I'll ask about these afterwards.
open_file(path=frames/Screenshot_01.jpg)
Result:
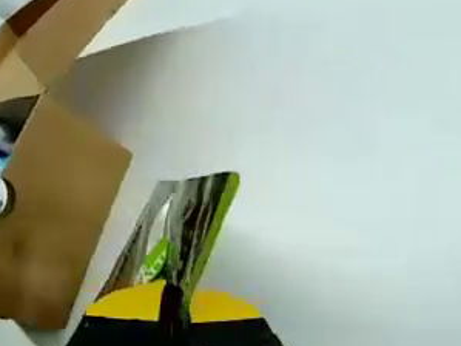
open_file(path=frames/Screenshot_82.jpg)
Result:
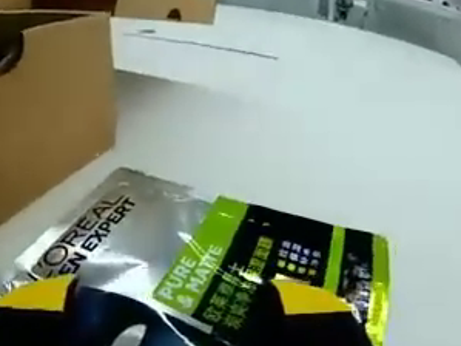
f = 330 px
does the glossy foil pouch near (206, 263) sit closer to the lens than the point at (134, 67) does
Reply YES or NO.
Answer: YES.
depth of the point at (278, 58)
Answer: About 17.8 inches.
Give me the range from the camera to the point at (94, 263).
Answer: About 5.1 inches.
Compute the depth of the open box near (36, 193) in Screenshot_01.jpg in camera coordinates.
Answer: About 7.0 inches.
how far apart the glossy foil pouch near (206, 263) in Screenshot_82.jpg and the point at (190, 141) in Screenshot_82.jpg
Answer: About 4.4 inches.
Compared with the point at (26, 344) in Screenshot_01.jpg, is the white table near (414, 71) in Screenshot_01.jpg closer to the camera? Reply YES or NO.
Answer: YES.
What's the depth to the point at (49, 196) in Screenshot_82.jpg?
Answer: About 6.4 inches.
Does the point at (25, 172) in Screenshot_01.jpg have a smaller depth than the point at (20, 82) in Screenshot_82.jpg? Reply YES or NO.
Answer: NO.
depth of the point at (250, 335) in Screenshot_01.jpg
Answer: About 3.2 inches.
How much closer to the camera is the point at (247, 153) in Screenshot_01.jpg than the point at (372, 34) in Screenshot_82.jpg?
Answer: 25.2 inches.
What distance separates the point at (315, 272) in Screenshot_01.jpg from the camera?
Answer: About 6.0 inches.
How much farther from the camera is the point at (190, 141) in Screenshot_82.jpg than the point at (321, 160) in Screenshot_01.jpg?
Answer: 2.2 inches.
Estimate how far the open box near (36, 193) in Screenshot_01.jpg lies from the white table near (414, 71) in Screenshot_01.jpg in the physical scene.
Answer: About 9.6 inches.
